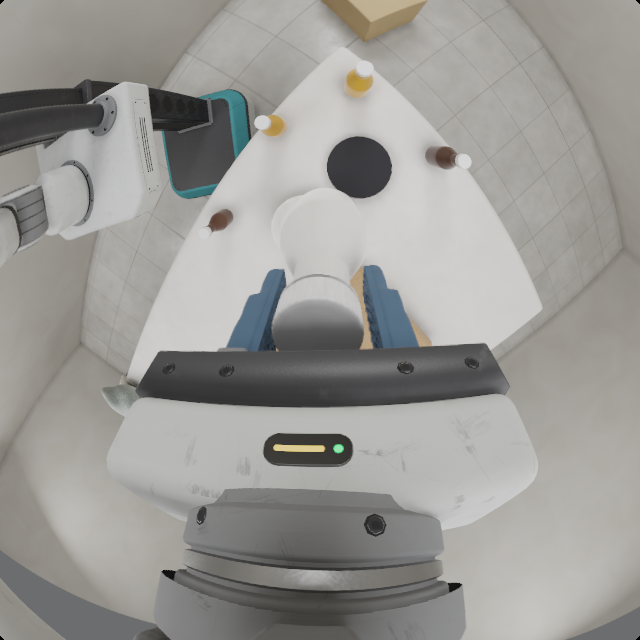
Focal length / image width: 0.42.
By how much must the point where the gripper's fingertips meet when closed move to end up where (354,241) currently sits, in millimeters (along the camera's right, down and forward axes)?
(17, -22, -11)

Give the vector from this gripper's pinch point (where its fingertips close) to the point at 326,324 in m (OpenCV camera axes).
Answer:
(-0.001, 0.025, -0.069)

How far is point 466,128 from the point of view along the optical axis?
1.048m

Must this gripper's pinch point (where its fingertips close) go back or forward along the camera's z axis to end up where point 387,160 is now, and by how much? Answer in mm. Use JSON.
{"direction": "forward", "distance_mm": 446}

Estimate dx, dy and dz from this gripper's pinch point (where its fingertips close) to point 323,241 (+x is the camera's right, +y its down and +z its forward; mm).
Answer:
(-1, -17, -26)

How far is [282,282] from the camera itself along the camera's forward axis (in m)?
0.147

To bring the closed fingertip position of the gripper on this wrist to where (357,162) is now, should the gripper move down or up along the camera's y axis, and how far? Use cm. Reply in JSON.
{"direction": "up", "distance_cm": 38.3}

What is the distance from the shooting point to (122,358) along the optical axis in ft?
7.312

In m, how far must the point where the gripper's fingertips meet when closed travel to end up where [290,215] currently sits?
0.051

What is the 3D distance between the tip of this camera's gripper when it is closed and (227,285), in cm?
78.8

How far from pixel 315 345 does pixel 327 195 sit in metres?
0.126

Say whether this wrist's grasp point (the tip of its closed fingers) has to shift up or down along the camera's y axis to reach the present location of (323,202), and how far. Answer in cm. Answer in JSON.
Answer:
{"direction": "up", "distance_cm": 5.1}

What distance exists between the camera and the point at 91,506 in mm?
1331

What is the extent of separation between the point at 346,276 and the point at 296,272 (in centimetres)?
2.3

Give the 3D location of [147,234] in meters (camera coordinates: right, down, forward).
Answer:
(-1.142, -0.566, 1.481)

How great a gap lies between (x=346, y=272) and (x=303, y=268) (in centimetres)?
2.1

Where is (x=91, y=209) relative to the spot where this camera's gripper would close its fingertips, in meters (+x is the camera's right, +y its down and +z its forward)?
(-0.515, -0.224, 0.256)

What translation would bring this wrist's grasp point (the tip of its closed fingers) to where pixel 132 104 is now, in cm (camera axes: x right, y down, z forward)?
(-36.5, -39.3, 15.1)

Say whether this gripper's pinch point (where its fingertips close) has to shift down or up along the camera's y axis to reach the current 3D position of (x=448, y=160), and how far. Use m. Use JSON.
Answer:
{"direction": "up", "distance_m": 0.343}

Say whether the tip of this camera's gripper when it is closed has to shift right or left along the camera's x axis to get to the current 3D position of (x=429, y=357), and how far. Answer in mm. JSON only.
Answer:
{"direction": "right", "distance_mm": 29}
